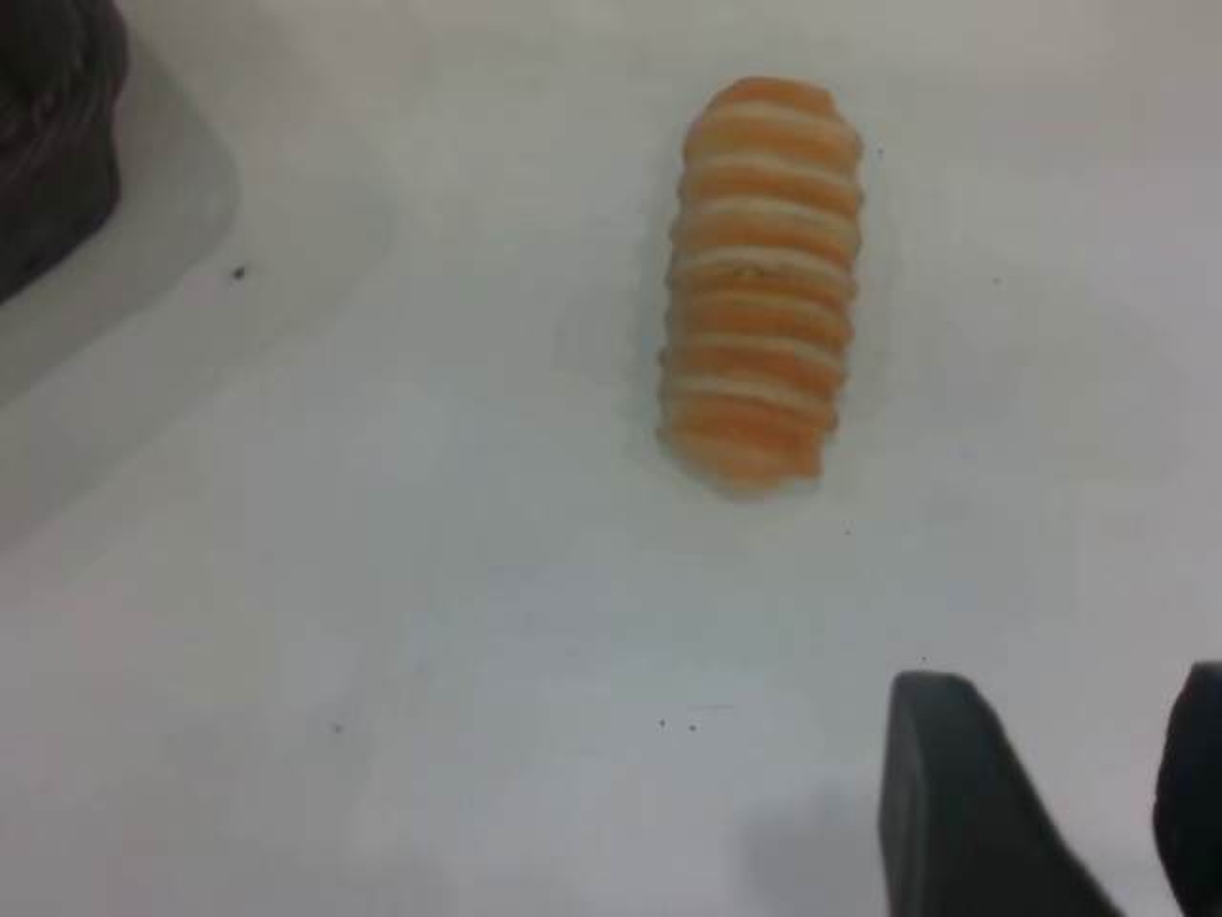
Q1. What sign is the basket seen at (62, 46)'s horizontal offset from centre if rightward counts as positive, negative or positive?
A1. negative

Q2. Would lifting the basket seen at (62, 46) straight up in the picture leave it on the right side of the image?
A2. no

